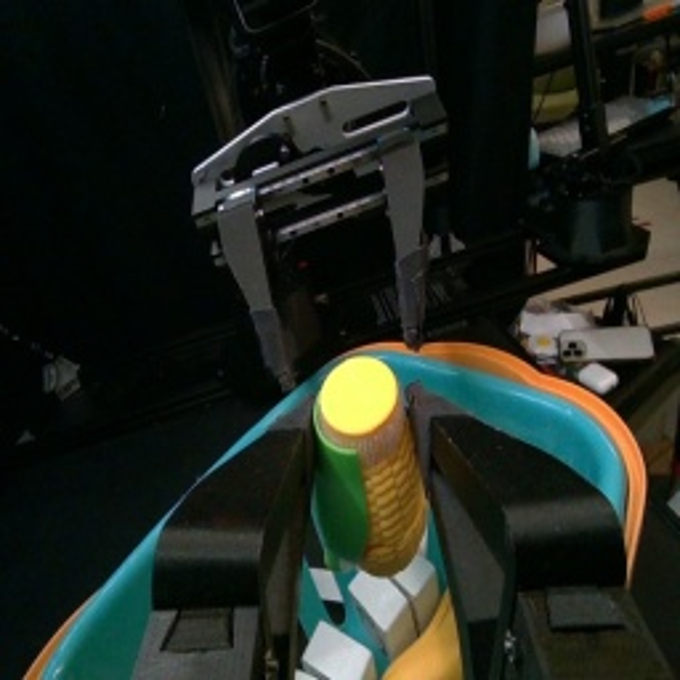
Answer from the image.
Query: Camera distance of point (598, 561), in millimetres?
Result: It's roughly 70 millimetres from the lens.
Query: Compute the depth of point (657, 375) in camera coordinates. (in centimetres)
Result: I'd estimate 53.7 centimetres.
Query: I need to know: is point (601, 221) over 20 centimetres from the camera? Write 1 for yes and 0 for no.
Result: 1
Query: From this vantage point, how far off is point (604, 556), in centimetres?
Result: It's roughly 7.0 centimetres from the lens.
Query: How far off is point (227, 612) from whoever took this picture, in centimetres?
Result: Close to 7.1 centimetres.
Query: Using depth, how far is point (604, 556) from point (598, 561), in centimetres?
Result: Straight line: 0.1 centimetres.
